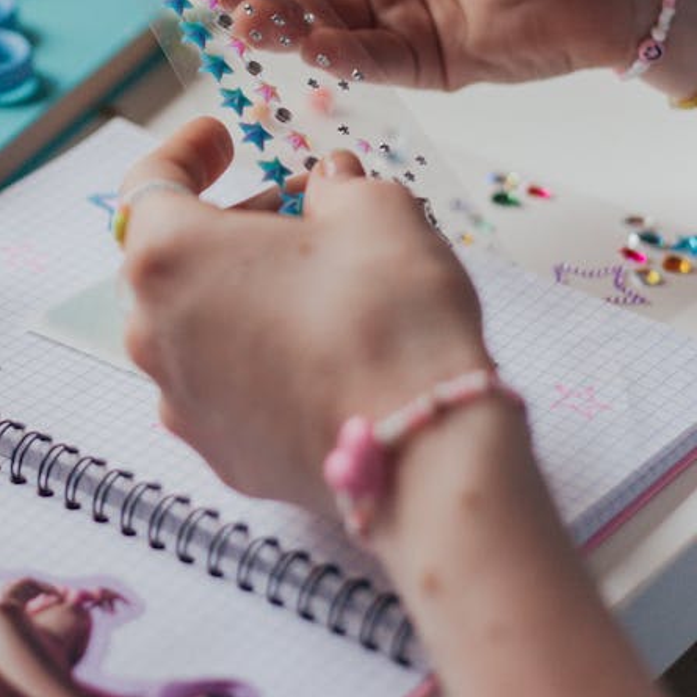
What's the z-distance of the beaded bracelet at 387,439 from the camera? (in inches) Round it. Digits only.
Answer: 30
